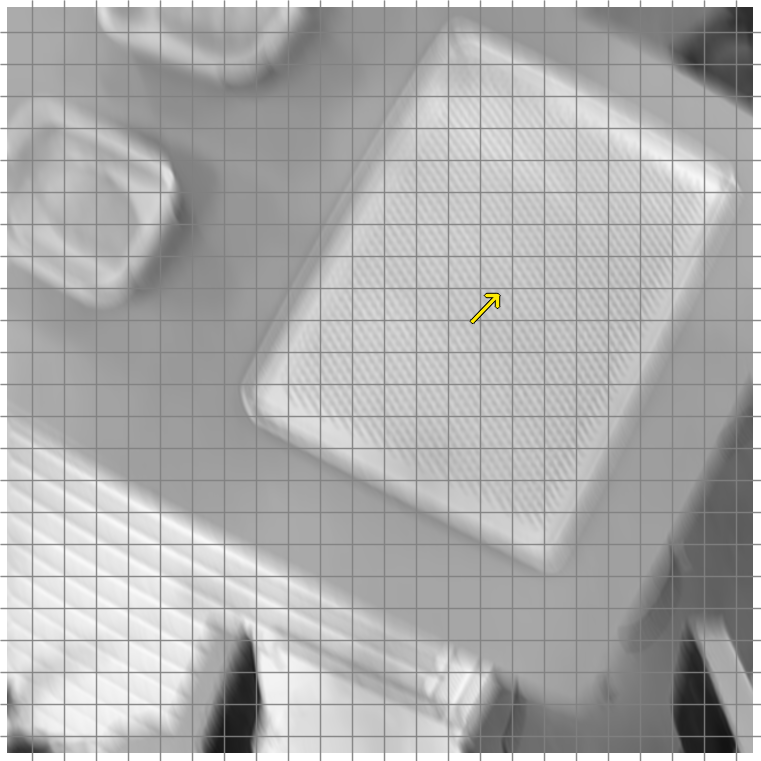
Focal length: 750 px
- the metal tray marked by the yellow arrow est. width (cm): 31
